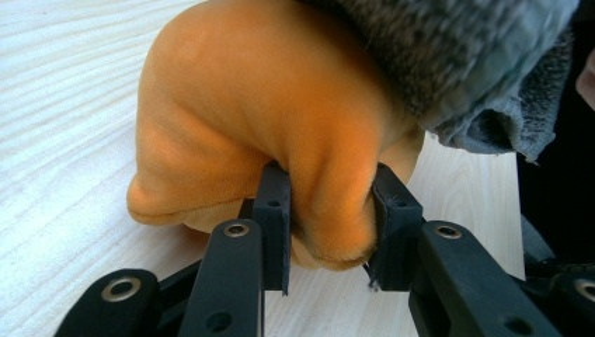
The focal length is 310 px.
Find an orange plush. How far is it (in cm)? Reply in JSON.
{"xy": [265, 89], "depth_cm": 7.8}
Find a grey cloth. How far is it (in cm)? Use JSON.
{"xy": [473, 56], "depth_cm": 7.0}
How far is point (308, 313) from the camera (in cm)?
15.1
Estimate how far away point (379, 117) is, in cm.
7.8
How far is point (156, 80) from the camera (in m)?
0.089
